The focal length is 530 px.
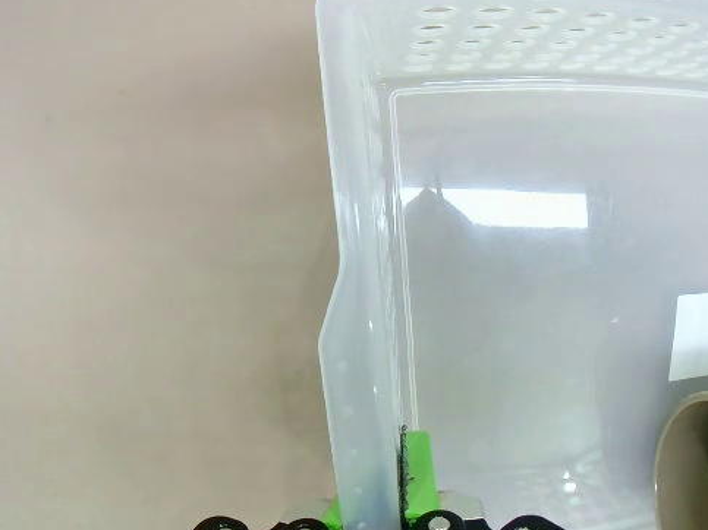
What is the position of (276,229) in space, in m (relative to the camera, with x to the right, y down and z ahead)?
(-0.027, -0.013, 0.186)

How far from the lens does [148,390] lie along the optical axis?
20.4 centimetres

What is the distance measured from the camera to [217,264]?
7.50 inches

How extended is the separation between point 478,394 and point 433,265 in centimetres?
5.3

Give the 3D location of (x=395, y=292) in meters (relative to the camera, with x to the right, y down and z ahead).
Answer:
(0.014, 0.009, 0.180)

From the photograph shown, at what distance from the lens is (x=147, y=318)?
0.646 ft

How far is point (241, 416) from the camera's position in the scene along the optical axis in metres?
0.203

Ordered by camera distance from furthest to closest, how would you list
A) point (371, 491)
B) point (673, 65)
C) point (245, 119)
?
point (245, 119) → point (673, 65) → point (371, 491)

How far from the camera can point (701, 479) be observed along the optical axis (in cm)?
17.8

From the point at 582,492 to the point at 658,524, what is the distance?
0.038 metres

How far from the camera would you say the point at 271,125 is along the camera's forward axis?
17.9 centimetres

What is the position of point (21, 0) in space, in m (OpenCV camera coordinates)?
(-0.139, -0.113, 0.172)

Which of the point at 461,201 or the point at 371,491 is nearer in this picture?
the point at 371,491

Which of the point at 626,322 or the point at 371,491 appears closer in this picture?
the point at 371,491

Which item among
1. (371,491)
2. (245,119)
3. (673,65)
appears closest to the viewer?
(371,491)

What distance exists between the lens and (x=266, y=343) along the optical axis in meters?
0.196

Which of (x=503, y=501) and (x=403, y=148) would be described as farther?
(x=503, y=501)

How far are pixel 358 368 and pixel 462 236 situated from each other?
0.086 meters

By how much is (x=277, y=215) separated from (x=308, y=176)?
0.70 inches

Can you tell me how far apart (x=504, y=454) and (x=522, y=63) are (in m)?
0.146

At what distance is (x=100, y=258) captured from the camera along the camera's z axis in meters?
0.193

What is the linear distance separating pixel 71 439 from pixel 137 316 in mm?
77

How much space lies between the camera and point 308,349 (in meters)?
0.195
